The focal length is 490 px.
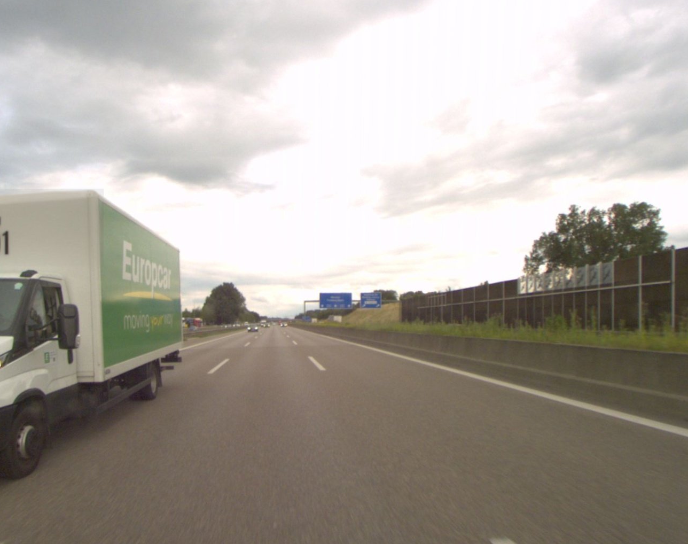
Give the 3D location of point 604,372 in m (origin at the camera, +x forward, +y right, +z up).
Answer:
(9.19, 4.43, -1.81)

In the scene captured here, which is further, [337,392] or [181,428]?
[337,392]

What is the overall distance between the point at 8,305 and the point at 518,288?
67.6 m

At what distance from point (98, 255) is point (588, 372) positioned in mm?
8739

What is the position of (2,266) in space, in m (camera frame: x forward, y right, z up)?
(5.90, -4.59, 0.10)

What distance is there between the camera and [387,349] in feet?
83.1

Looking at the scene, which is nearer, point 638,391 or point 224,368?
point 638,391

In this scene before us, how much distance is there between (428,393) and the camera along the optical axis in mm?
10830

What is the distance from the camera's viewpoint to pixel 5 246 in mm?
5915

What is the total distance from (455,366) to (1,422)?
13.8 m

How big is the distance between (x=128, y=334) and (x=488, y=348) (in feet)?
32.9

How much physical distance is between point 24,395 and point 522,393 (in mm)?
9494

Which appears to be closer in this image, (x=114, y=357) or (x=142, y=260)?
(x=114, y=357)

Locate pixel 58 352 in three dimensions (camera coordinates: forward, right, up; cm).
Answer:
(551, -359, -98)

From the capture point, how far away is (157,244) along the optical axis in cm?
964

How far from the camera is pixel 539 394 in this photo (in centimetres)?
1072

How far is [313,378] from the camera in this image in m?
13.5

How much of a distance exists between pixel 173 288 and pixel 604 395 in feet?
29.0

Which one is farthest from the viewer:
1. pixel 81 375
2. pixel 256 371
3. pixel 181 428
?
pixel 256 371

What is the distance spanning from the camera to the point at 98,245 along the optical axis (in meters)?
6.13

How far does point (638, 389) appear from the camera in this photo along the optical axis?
8.41m

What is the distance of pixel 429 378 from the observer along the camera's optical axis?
43.8 feet

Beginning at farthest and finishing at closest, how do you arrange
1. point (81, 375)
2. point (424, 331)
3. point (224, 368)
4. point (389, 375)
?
1. point (424, 331)
2. point (224, 368)
3. point (389, 375)
4. point (81, 375)
